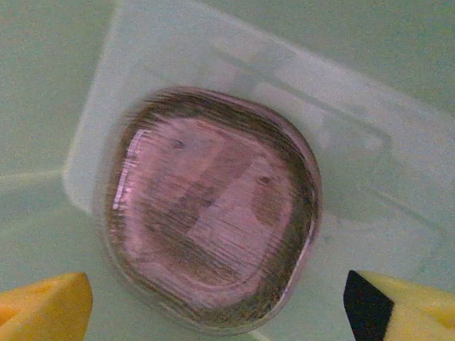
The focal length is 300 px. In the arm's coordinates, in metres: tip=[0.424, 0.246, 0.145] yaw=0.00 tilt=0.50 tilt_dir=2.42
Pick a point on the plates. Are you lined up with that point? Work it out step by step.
Plates: pixel (213, 207)
Where the gripper would land: (279, 209)
Gap right in the picture: about -0.048 m
Gap up in the picture: about -0.006 m
Picture right, in the arm's axes = (cos(yaw), sin(yaw)) = (cos(0.00), sin(0.00)) = (1.000, 0.000)
Picture up, in the arm's axes = (-sin(yaw), cos(yaw)) = (0.000, 1.000)
Move = gap right * picture right + gap up * picture up = -0.048 * (1.000, 0.000) + (-0.006) * (0.000, 1.000) = (-0.048, -0.006) m
Goal = tip + move = (0.424, 0.246) + (-0.048, -0.006) = (0.376, 0.240) m
Length of the move = sqrt((-0.048)^2 + (-0.006)^2) = 0.048 m
Lined up (within 0.02 m)? 0.048 >= 0.02, so no
